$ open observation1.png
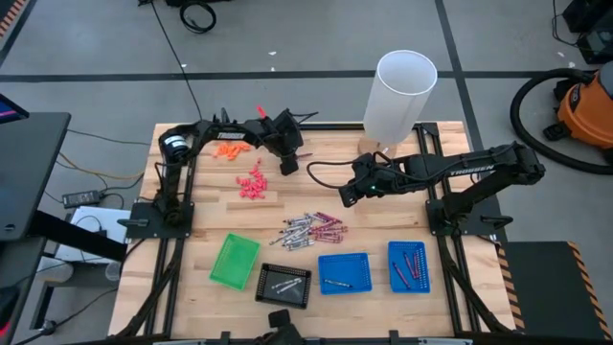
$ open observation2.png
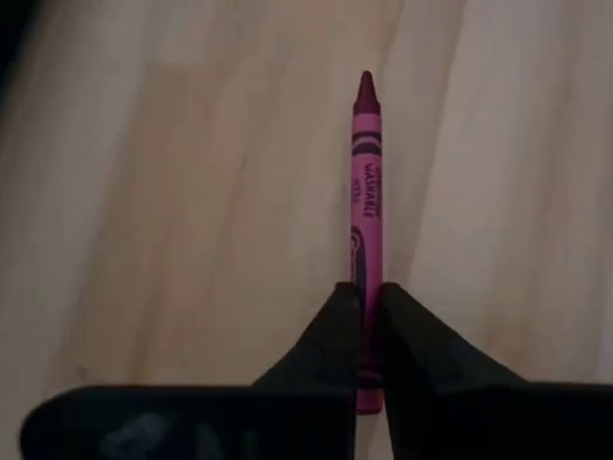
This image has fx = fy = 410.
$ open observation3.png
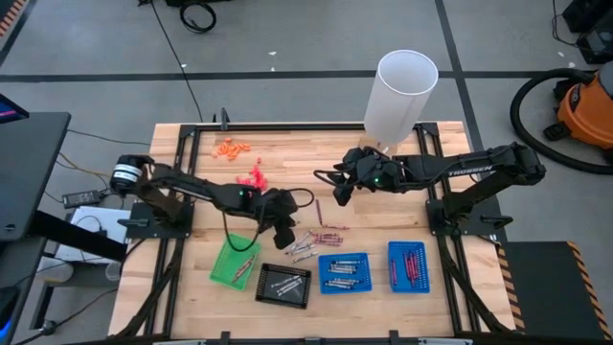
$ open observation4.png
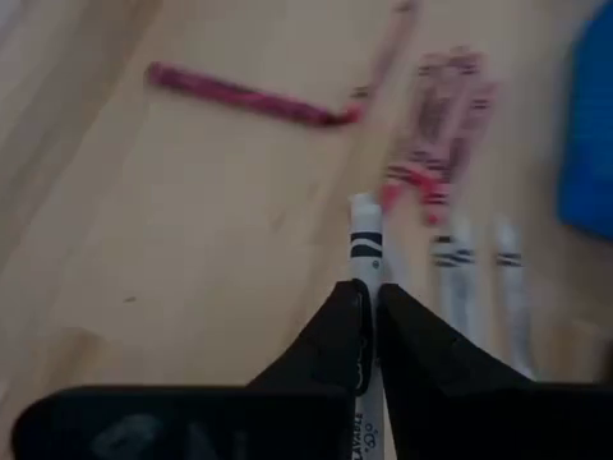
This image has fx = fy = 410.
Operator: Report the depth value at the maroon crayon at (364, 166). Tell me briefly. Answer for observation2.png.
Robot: Around 11.3cm.
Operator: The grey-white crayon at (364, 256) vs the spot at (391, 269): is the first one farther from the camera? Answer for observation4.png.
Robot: No
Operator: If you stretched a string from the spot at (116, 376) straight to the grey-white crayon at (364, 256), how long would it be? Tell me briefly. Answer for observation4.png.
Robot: ~11.7cm
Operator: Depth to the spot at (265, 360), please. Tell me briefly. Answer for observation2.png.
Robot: Somewhere near 11.9cm.
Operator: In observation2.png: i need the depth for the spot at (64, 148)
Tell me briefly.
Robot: Depth: 13.3cm.
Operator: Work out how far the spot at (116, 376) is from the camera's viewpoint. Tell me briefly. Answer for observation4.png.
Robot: 16.4cm.
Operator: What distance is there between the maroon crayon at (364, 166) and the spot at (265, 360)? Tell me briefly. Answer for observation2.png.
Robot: approx 6.2cm
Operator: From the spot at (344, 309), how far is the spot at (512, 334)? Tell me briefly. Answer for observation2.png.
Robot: Straight line: 6.2cm.
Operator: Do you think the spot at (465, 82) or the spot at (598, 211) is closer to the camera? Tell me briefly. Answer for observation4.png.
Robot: The nearer one is the spot at (598, 211).
